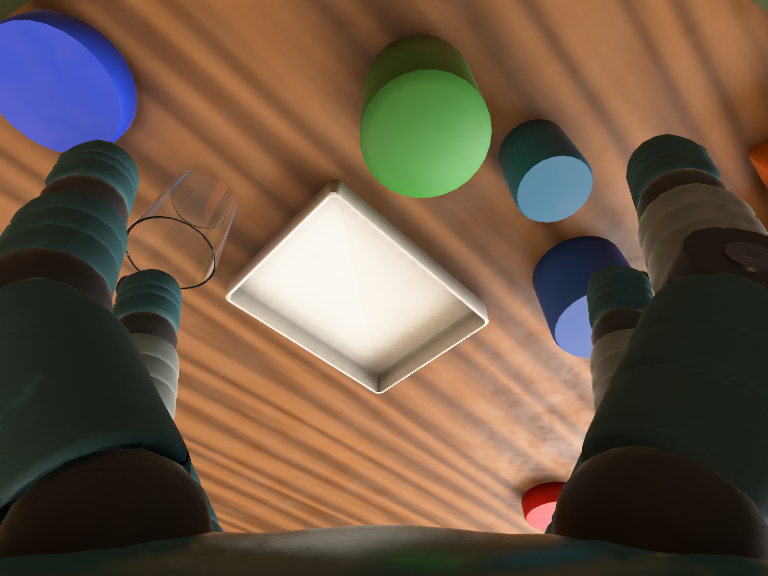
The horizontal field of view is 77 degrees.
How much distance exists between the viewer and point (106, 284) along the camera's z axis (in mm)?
80

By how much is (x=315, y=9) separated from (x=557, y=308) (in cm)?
31.6

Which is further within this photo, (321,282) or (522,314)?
(522,314)

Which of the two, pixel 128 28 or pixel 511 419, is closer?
pixel 128 28

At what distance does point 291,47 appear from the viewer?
368 millimetres

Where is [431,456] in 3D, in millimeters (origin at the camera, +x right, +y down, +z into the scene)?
(71, 251, 720)

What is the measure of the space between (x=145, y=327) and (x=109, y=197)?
3.4 centimetres

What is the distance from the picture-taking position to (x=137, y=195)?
1.466 feet

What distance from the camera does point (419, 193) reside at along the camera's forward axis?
0.336 meters

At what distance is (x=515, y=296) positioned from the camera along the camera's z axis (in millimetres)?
524

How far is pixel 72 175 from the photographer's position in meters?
0.096

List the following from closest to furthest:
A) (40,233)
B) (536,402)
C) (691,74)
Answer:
(40,233) < (691,74) < (536,402)

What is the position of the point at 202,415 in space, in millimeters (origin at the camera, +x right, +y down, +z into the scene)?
(-246, 173, 656)

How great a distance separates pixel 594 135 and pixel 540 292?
0.152 m

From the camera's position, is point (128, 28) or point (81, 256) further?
point (128, 28)

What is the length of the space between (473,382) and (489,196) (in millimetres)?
264

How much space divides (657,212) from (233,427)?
0.672 meters

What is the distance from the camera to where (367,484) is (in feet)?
2.525

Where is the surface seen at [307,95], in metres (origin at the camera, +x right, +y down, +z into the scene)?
(-0.062, -0.155, 0.391)

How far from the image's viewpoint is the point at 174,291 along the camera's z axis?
0.134 m

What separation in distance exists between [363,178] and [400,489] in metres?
0.547

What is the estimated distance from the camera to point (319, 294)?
51.7 centimetres

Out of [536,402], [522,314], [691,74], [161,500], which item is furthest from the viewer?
[536,402]
